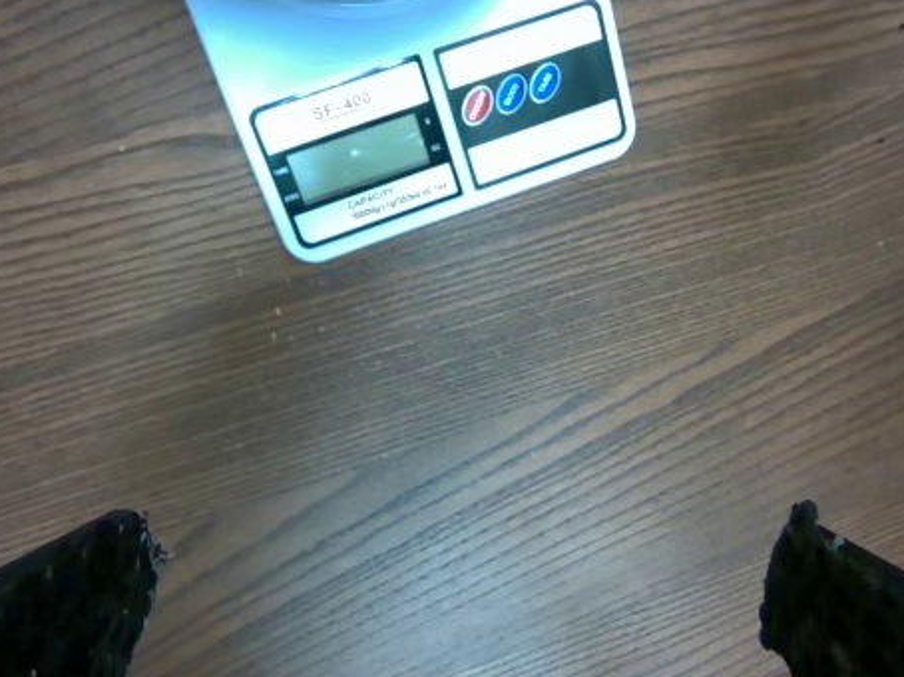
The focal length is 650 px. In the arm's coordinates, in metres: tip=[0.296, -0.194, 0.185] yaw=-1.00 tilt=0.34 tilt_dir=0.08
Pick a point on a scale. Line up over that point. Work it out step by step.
Scale: at (421, 76)
Spot straight below the gripper: (393, 327)
Offset right in the picture ≈ 0.009 m
Offset up in the picture ≈ 0.101 m
Picture right, in the arm's axes = (cos(yaw), sin(yaw)) = (cos(-1.00), sin(-1.00)) = (0.540, -0.841)
Picture up, in the arm's axes = (-sin(yaw), cos(yaw)) = (0.841, 0.540)
Move = offset right · picture right + offset up · picture up = 0.009 · (0.540, -0.841) + 0.101 · (0.841, 0.540) = (0.090, 0.047) m
New position = tip + move = (0.296, -0.194) + (0.090, 0.047) = (0.386, -0.147) m
Distance to move = √(0.090² + 0.047²) = 0.102 m
Lined up already (within 0.02 m)? 0.102 ≥ 0.02, so no
